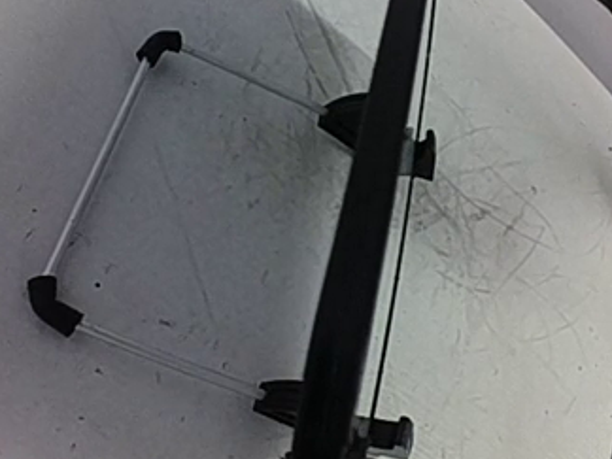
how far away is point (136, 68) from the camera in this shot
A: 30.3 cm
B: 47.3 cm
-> A: 30.3 cm
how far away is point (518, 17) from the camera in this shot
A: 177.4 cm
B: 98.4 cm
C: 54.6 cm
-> C: 54.6 cm
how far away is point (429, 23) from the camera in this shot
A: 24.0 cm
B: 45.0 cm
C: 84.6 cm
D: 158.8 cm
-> B: 45.0 cm
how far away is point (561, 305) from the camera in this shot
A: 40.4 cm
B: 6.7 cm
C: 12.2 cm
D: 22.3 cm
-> A: 40.4 cm
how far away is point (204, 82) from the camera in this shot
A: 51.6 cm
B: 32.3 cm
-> B: 32.3 cm
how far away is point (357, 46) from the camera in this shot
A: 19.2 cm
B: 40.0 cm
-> B: 40.0 cm
